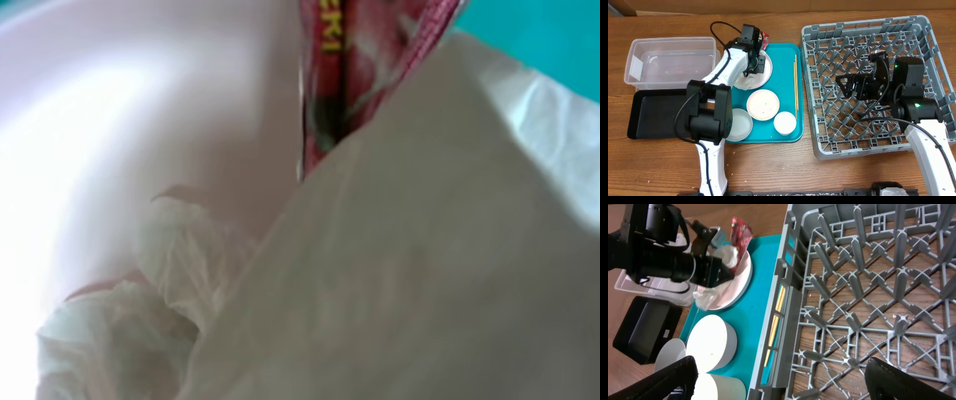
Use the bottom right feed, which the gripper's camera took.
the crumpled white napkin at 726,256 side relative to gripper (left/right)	Left.
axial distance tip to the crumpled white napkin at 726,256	35.1 cm.
